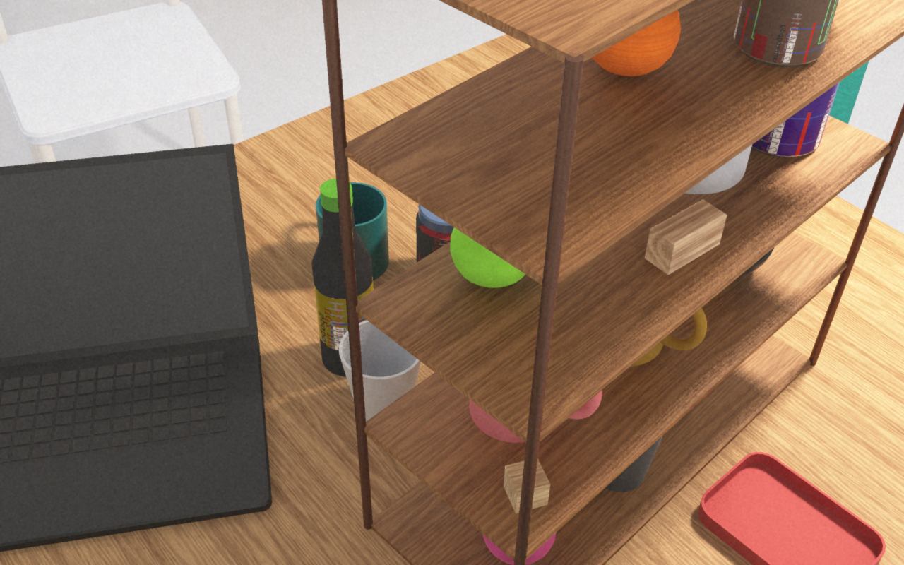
<question>How far does the camera sit from the block @ 515,485, in metres?</question>
<answer>0.776</answer>
<question>depth from camera for the surface at 715,340
I need it in metres.</question>
<answer>0.930</answer>
<question>distance the laptop @ 127,347 and the block @ 515,485
I need it in metres.</question>
<answer>0.517</answer>
<question>What's the camera's distance to the laptop @ 127,347, in metres?</question>
<answer>1.095</answer>
<question>I'm trying to tell which is farther from the camera, the surface at 484,63 or the tray @ 784,518.</question>
<answer>surface at 484,63</answer>
<question>How far away does the surface at 102,257 sit from the point where this was shot, in metres?</question>
<answer>1.077</answer>
